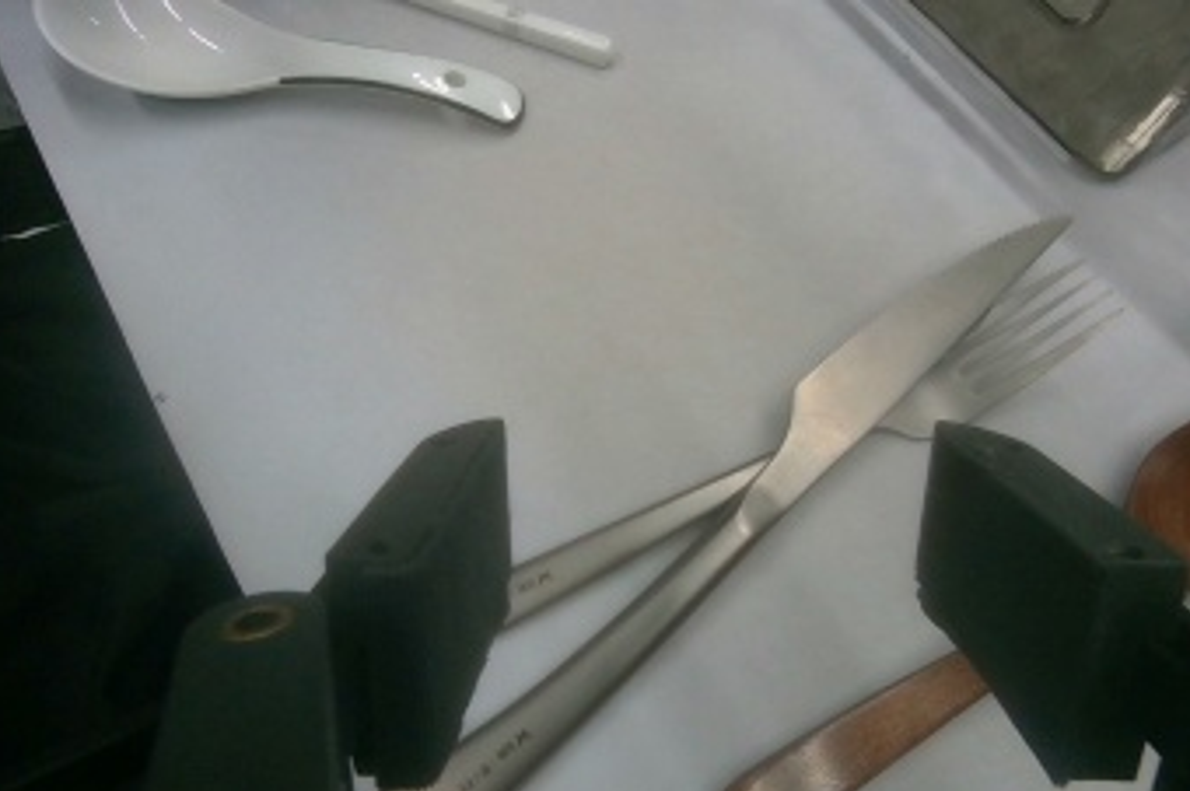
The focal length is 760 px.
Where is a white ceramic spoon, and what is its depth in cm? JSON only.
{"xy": [169, 47], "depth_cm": 22.0}
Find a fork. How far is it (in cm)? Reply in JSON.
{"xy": [1051, 309], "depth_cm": 21.5}
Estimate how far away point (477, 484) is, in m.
0.087
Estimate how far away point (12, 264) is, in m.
0.247
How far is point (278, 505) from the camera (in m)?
0.184
